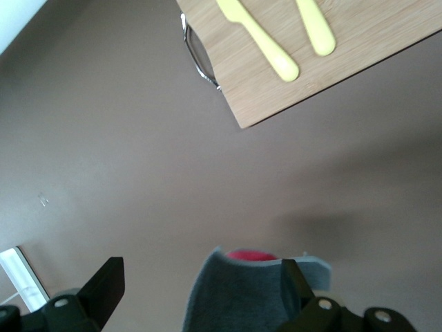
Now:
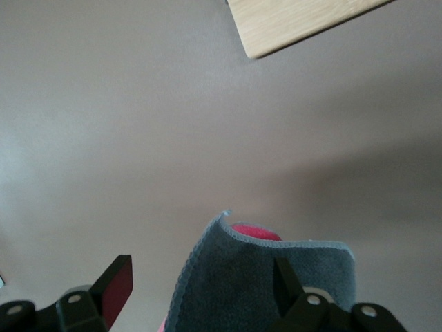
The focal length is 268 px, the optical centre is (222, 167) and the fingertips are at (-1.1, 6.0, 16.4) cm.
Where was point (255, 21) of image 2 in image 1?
[243, 103]
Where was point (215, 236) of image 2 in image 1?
[213, 264]
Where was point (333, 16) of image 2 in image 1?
[299, 96]
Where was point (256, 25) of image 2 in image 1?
[244, 105]
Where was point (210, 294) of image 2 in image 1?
[213, 304]
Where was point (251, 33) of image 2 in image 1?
[241, 111]
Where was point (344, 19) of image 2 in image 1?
[307, 97]
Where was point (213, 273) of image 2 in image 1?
[215, 289]
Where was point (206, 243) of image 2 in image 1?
[207, 269]
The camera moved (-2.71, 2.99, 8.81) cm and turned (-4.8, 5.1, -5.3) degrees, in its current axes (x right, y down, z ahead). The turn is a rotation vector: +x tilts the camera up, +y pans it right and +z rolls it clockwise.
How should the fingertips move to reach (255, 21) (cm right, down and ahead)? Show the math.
Match in image 1: (243, 103)
Lens distortion: small
Without the rotation = (243, 103) rotated by (4.8, -5.1, 5.3) degrees = (226, 80)
Shift in y = 80 - 21 = 59 px
Pixels from centre = 80 - 167 = -87 px
Depth = (focal length * move down - pixels from centre * move ahead) / shift = (268 * 2.99 - (-87) * 8.81) / 59 = (801.32 - (-766.47)) / 59 = 1567.79 / 59 = 26.6 cm
Right of the camera = (x - centre x) * depth / focal length = (255 - 222) * 26.6 / 268 = 3.3 cm
Down from the camera = (y - centre y) * depth / focal length = (21 - 167) * 26.6 / 268 = -14.5 cm
Offset = (right, down, depth) - fingertips = (3.3, -14.5, 26.6) - (-1.1, 6.0, 16.4) = (4.4, -20.5, 10.2) cm
Is that point where the fingertips would close? no
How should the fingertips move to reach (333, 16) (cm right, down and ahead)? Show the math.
Match in image 1: (299, 96)
Lens distortion: small
Without the rotation = (299, 96) rotated by (4.8, -5.1, 5.3) degrees = (283, 80)
Shift in y = 80 - 16 = 64 px
Pixels from centre = 80 - 167 = -87 px
Depth = (focal length * move down - pixels from centre * move ahead) / shift = (268 * 2.99 - (-87) * 8.81) / 64 = (801.32 - (-766.47)) / 64 = 1567.79 / 64 = 24.5 cm
Right of the camera: about 10.3 cm
Down from the camera: about -13.9 cm
Offset = (right, down, depth) - fingertips = (10.3, -13.9, 24.5) - (-1.1, 6.0, 16.4) = (11.4, -19.9, 8.1) cm
Is that point where the fingertips would close? no
